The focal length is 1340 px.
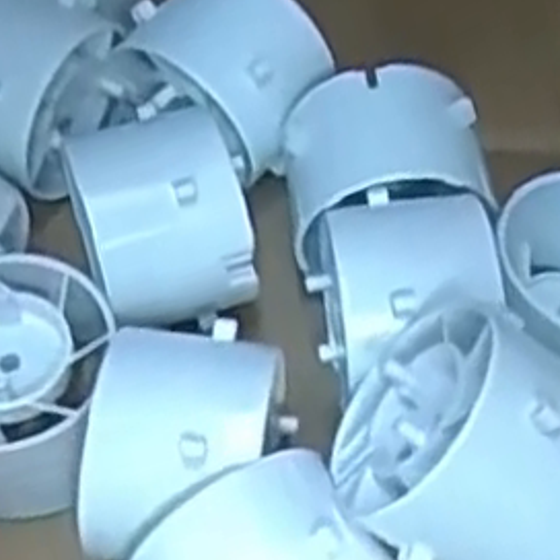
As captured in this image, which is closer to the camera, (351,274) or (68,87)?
(351,274)

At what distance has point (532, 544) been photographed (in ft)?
0.824

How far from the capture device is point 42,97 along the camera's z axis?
1.058 ft

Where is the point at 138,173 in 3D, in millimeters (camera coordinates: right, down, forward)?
(-33, -25, 312)

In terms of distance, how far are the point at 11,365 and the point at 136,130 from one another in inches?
2.46

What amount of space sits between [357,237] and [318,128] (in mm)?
31

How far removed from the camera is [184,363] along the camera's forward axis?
11.22 inches

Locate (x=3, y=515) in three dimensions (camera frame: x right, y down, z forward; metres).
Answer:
(-0.062, 0.053, 0.309)

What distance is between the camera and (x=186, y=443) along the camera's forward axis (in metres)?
0.266

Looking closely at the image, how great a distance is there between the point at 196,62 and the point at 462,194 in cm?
7.5

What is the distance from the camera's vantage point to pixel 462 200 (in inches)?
11.84

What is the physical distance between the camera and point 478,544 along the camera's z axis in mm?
251

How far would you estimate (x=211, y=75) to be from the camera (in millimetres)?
327

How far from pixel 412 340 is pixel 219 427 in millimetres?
43

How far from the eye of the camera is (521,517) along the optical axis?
0.249 meters

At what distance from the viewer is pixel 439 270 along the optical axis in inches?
11.27

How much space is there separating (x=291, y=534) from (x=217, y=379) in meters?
0.040

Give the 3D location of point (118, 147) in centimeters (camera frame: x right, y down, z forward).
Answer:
(-3.8, -3.1, 31.7)

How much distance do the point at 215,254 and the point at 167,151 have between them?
2.8cm
